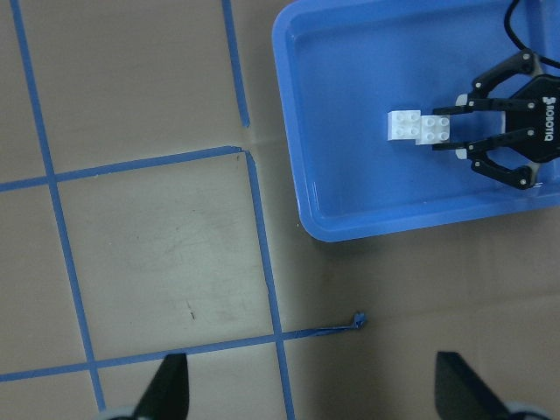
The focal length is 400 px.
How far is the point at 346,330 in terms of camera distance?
51.0 centimetres

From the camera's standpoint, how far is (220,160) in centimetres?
48.9

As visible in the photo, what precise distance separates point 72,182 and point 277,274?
276 mm

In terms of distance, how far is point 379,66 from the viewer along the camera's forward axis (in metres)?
0.474

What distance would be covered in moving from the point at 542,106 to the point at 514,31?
0.145 meters

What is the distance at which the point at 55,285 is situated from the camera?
507 mm

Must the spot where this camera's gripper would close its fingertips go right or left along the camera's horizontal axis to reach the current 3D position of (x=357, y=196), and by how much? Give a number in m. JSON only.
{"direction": "right", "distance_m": 0.077}

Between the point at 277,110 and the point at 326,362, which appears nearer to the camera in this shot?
the point at 277,110

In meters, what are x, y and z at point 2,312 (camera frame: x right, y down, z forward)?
(-0.358, 0.132, 0.512)

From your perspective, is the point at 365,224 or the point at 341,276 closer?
the point at 365,224

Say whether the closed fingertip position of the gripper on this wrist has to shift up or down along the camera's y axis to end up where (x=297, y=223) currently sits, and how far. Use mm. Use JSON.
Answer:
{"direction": "up", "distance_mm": 41}

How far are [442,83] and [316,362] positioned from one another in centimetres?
37.5

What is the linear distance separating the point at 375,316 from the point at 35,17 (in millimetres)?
545

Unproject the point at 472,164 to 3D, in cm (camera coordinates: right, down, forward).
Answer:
(19.9, -4.8, 42.7)

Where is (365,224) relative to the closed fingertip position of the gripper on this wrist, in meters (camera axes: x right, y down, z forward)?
(0.083, -0.041, 0.309)

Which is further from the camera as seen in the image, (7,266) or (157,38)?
(7,266)

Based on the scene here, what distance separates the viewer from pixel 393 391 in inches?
20.38

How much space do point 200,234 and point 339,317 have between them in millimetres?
202

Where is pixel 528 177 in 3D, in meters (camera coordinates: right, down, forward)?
(0.242, -0.032, 0.399)

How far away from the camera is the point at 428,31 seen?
1.540ft

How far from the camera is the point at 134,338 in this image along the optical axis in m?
0.514

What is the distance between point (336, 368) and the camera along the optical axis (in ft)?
1.691

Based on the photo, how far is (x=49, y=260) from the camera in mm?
504

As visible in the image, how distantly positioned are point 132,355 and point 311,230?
0.928ft

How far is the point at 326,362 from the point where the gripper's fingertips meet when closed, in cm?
38.2
